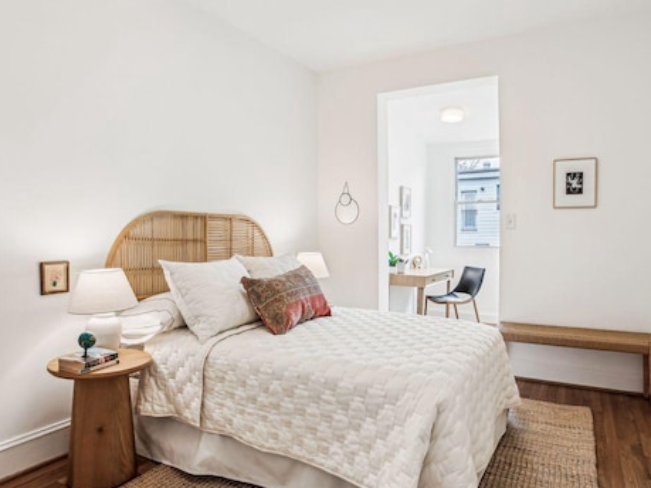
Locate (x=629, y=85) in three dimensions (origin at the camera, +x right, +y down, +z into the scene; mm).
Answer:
(2129, -1112, 3394)

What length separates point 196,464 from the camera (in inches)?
88.3

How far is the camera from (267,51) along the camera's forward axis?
3.90 m

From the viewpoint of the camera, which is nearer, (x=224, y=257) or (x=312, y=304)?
(x=312, y=304)

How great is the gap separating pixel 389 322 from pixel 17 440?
1.92m

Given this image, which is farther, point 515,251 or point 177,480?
point 515,251

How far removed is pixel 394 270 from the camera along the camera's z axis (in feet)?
17.5

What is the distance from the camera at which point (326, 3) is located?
10.4ft

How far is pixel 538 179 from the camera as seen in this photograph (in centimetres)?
370

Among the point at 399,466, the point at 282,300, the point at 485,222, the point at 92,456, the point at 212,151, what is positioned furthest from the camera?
the point at 485,222

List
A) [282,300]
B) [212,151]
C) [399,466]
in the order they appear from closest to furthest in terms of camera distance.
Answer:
[399,466] < [282,300] < [212,151]

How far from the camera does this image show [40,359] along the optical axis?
7.77 feet

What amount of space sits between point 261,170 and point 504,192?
1922 millimetres

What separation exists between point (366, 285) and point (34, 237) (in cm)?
280

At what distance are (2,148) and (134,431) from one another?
1.45 meters

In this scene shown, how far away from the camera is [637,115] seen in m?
3.38

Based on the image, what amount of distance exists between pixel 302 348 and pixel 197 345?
0.52 metres

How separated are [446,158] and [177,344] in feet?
17.1

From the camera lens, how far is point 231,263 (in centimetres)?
288

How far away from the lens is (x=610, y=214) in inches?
137

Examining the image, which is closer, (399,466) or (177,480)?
(399,466)

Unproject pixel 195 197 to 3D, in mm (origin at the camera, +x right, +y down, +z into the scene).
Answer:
(-867, -308, 3209)

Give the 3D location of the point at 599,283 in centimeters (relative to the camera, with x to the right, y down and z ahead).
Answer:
(198, 28, 354)
